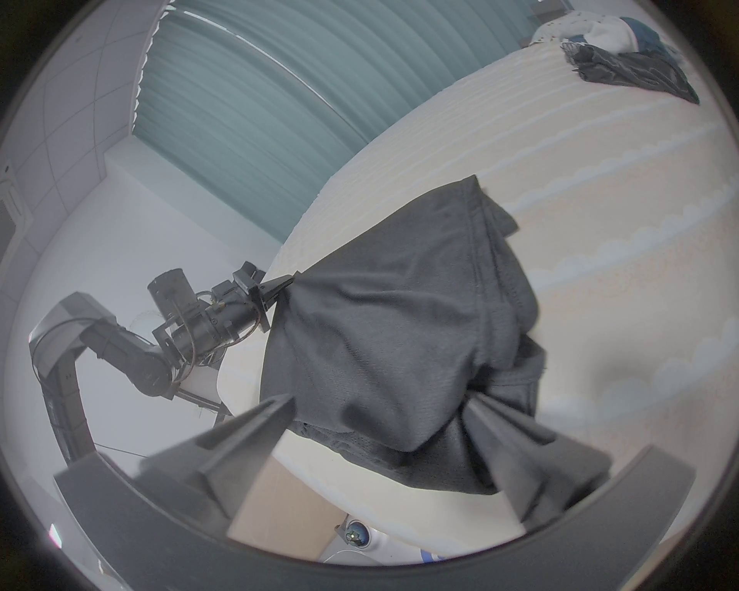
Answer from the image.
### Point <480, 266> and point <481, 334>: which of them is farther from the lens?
point <480, 266>

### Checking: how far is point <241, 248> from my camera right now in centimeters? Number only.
200.5

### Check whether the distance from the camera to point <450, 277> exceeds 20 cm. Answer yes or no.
No

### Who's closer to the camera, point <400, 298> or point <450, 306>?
point <450, 306>

